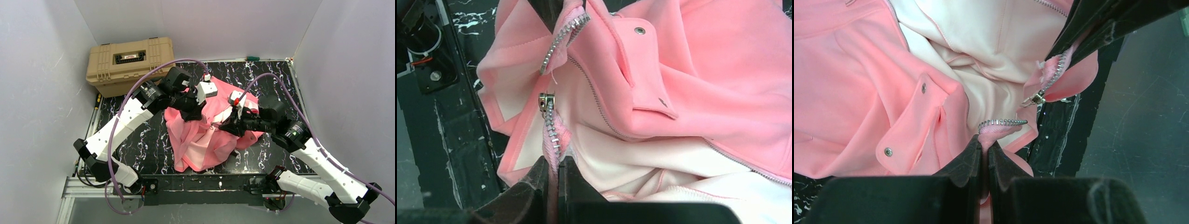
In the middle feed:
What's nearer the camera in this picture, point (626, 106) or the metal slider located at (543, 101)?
The metal slider located at (543, 101)
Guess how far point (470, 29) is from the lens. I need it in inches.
Around 20.0in
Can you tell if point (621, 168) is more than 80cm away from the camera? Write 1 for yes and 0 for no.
0
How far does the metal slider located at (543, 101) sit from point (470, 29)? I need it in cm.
Around 44.5cm
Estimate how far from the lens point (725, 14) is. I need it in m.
Around 0.394m
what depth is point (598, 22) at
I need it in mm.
Around 206mm
